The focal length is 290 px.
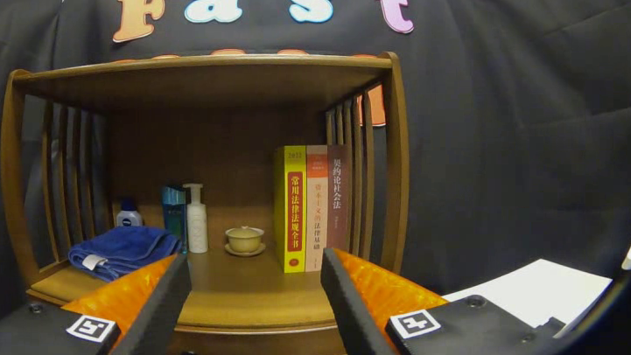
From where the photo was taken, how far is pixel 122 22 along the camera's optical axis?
2.551 ft

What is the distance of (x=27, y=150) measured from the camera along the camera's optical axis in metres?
0.612

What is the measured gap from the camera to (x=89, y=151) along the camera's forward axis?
46.6 centimetres

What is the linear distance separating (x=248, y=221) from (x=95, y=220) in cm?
35.9

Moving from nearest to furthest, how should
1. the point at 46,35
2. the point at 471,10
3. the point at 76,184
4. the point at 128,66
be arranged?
the point at 128,66, the point at 76,184, the point at 46,35, the point at 471,10

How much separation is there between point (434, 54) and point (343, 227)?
1.018 metres

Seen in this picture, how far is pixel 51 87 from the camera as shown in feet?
0.907

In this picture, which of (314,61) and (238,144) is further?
(238,144)

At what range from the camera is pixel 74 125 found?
0.403 m

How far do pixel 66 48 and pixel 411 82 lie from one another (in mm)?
1442

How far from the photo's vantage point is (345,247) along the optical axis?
0.531 m

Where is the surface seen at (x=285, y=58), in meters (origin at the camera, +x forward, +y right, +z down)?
(0.313, -0.031, -0.163)

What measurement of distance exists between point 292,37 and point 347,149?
664mm

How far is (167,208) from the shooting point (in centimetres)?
54.9

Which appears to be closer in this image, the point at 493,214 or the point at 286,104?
the point at 286,104

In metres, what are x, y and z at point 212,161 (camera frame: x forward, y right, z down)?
(0.628, -0.236, -0.040)

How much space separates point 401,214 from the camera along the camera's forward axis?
339 millimetres
